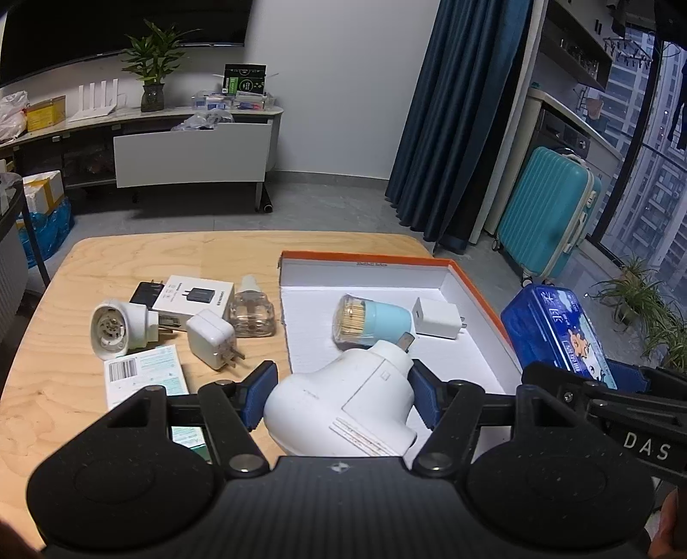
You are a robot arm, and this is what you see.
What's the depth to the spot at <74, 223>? 994 mm.
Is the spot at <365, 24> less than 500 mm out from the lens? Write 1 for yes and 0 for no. 0
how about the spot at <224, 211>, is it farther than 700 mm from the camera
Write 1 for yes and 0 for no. 1
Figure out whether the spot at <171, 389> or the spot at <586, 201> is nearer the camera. The spot at <171, 389>.
